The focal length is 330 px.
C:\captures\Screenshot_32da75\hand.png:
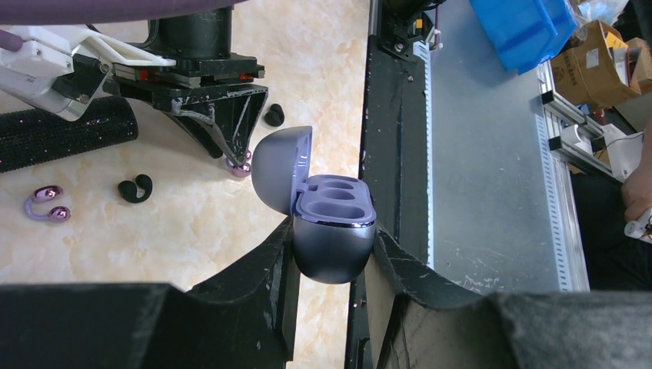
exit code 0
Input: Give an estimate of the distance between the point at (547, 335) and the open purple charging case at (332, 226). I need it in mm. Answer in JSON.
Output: {"answer_mm": 71}
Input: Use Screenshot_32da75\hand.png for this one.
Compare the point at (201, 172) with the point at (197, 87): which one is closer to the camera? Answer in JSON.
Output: {"answer": "point at (197, 87)"}
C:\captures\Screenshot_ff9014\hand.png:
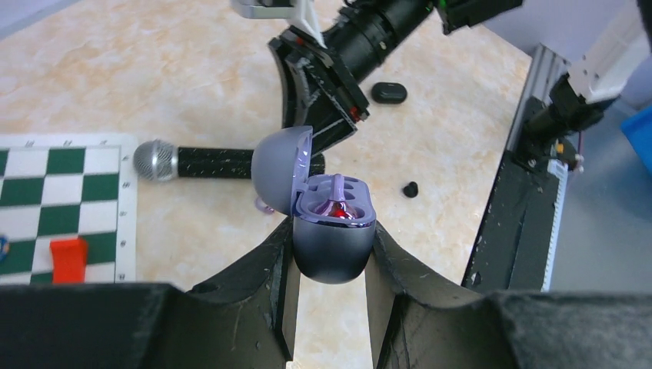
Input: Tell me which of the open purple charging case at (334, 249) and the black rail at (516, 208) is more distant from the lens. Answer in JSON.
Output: {"answer": "black rail"}
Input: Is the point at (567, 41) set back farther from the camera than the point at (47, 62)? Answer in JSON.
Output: {"answer": true}
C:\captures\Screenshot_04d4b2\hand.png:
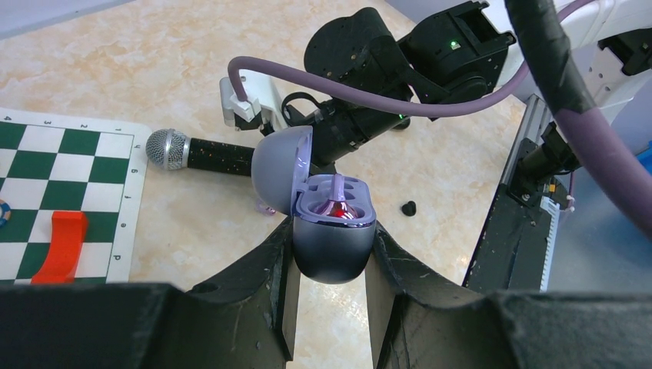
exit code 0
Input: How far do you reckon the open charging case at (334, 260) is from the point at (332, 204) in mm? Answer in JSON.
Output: {"answer_mm": 17}
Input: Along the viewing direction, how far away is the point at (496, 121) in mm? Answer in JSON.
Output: {"answer_mm": 750}
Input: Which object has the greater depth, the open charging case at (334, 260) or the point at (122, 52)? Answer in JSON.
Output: {"answer": "point at (122, 52)"}
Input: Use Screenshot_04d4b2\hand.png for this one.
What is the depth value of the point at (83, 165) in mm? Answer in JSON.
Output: {"answer_mm": 391}
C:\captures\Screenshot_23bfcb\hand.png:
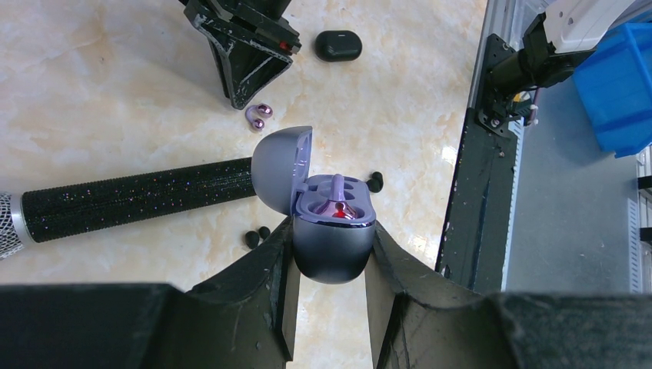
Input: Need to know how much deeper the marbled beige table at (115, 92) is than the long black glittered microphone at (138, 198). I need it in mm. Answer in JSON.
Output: {"answer_mm": 41}
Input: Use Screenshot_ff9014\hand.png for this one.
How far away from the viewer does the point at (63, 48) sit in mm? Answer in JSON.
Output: {"answer_mm": 457}
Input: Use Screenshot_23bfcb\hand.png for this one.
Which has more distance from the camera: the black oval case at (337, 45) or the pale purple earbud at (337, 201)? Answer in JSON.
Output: {"answer": "black oval case"}
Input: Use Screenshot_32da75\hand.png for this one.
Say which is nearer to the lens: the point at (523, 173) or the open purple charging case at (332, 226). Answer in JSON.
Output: {"answer": "open purple charging case at (332, 226)"}
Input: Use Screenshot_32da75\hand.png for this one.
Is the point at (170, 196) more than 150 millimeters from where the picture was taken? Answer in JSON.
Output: {"answer": true}
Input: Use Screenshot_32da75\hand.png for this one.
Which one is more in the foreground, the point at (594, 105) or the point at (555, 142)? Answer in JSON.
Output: {"answer": "point at (555, 142)"}
